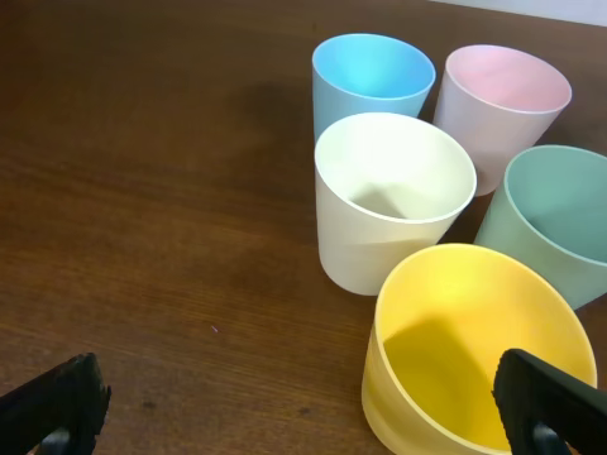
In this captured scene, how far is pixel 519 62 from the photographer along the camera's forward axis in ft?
0.898

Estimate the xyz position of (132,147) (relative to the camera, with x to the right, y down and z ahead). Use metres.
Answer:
(-0.133, -0.062, 0.319)

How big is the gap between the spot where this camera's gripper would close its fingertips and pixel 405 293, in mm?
91

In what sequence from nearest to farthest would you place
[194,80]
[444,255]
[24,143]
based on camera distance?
[444,255] < [24,143] < [194,80]

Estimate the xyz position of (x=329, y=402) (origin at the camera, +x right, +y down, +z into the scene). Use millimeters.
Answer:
(13, 88, 206)

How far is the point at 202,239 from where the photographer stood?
0.266 meters

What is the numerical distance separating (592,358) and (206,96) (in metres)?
0.336

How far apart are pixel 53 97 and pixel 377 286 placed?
322mm

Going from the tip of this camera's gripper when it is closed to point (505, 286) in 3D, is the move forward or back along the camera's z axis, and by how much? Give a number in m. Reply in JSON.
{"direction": "forward", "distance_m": 0.072}

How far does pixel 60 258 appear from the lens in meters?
0.251

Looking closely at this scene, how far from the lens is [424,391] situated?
207 millimetres

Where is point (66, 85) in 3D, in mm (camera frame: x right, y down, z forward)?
(-213, -128, 367)

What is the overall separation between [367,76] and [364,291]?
0.499 ft

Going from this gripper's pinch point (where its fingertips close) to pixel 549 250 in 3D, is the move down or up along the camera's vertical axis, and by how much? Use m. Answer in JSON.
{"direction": "up", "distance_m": 0.024}

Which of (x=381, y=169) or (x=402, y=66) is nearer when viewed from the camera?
(x=381, y=169)

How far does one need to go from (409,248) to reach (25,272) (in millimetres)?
221

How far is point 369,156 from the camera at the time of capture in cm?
23.2

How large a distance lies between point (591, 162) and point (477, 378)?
12.5 cm

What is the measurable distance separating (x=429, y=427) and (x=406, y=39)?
1.436ft

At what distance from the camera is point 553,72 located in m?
0.260

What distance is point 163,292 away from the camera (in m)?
0.240

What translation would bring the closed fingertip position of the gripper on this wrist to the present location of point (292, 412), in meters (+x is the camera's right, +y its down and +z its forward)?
(-0.005, 0.057, 0.107)

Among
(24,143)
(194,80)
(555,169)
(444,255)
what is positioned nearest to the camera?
(444,255)

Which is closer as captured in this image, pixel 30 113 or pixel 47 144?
pixel 47 144

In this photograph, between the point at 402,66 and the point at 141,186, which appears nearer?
the point at 402,66

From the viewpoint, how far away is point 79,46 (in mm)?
410

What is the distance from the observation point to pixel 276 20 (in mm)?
469
